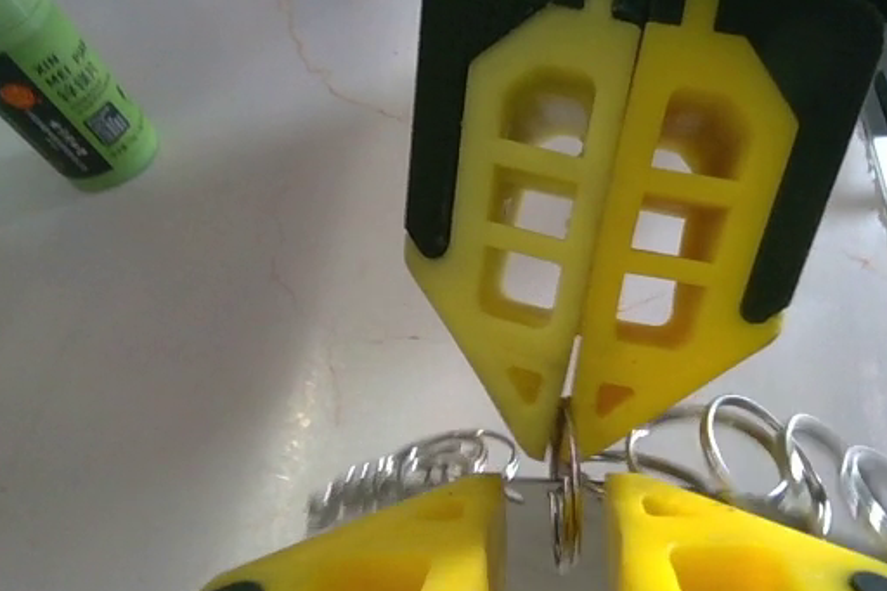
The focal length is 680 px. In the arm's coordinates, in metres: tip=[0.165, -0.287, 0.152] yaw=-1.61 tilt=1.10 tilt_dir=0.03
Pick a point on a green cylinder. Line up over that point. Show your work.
Green cylinder: pixel (51, 87)
Going straight down, the gripper lands at: (554, 509)
Error right in the picture: about -0.232 m
Error up in the picture: about 0.212 m
Picture right, in the arm's axes = (cos(yaw), sin(yaw)) = (cos(-1.61), sin(-1.61)) = (-0.039, -0.999)
Picture up, in the arm's axes = (-sin(yaw), cos(yaw)) = (0.999, -0.039)
Move = error right * picture right + error up * picture up = -0.232 * (-0.039, -0.999) + 0.212 * (0.999, -0.039) = (0.221, 0.224) m
Goal = tip + move = (0.165, -0.287) + (0.221, 0.224) = (0.386, -0.063) m
Length of the move = sqrt(0.221^2 + 0.224^2) = 0.315 m
Lined up before the move (within 0.02 m)? 0.315 >= 0.02, so no
